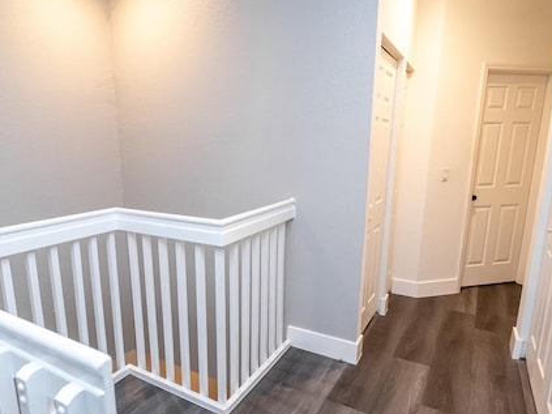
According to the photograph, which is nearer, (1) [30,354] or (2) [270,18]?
(1) [30,354]

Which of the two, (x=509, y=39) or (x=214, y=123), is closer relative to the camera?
(x=214, y=123)

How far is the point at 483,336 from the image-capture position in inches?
114

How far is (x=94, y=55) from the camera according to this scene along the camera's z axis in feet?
9.33

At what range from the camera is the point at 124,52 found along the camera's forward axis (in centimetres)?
292

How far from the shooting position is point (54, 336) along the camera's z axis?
2.42 ft

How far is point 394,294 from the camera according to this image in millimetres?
3640

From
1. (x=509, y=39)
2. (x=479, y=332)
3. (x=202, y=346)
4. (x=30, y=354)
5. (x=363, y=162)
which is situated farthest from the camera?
(x=509, y=39)

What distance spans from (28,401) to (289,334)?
2.07 m

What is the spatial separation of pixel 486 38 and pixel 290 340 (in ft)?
9.66

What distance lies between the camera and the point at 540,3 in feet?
11.5

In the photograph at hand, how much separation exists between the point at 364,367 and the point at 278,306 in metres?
0.66

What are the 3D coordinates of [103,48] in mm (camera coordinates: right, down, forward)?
(-1382, -1256, 2916)

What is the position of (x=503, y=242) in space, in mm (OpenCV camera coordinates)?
(2172, 358, 3931)

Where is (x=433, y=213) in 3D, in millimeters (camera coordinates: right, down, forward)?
(1388, 71, 3564)

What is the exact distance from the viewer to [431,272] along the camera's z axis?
362 cm

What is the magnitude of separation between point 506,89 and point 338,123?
218 centimetres

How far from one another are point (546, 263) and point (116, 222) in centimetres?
249

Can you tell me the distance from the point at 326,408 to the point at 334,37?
6.79 ft

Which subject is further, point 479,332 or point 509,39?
point 509,39

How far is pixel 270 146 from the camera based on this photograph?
2.51 metres

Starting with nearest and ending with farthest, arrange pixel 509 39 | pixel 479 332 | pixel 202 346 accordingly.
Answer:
pixel 202 346 → pixel 479 332 → pixel 509 39

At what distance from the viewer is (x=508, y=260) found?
400cm
